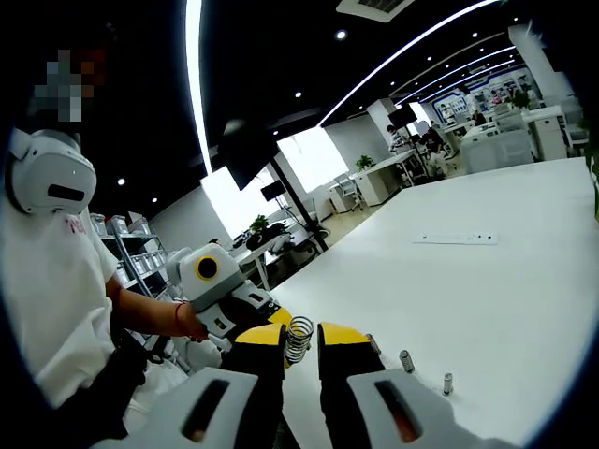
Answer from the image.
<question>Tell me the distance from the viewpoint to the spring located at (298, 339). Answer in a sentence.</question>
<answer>In this image, the depth of the spring located at (298, 339) is roughly 106 mm.</answer>
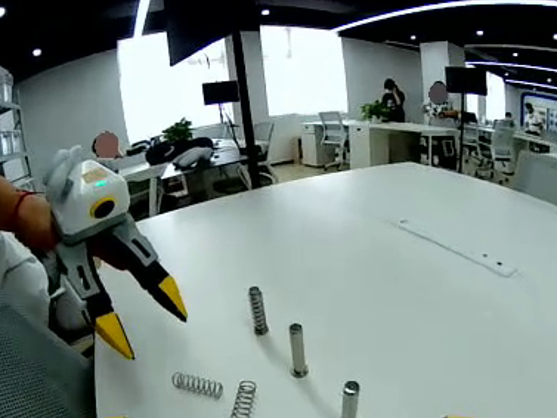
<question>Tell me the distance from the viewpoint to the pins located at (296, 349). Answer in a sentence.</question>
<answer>In this image, the depth of the pins located at (296, 349) is roughly 256 mm.</answer>
